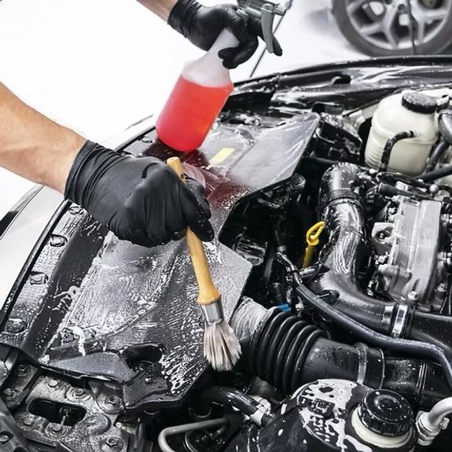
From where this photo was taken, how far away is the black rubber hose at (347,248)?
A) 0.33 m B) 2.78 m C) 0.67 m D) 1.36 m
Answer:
D
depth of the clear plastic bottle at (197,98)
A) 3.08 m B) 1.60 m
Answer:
B
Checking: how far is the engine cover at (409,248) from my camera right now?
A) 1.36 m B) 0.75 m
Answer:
A
